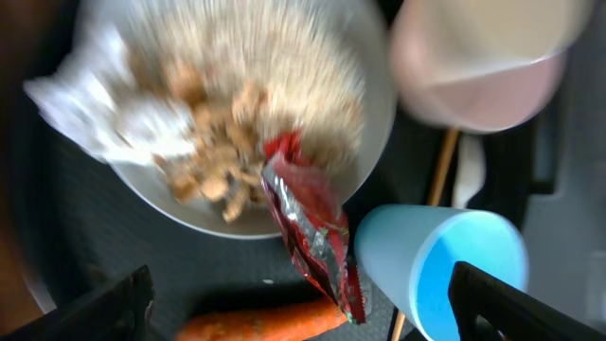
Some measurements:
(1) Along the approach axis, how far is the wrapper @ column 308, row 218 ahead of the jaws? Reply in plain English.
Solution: The forward distance from the fingertips along the approach axis to the wrapper @ column 308, row 218 is 6.2 centimeters.
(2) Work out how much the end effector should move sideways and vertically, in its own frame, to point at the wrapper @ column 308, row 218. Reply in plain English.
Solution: To center the wrapper @ column 308, row 218 on the tool axis, the gripper moves 0.3 centimeters to the right and 2.0 centimeters down.
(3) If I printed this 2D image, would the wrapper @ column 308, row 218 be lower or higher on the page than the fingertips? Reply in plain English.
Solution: The wrapper @ column 308, row 218 is higher in the 2D image.
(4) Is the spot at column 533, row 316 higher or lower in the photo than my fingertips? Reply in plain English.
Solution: In the photo, the spot at column 533, row 316 appears lower than the fingertips.
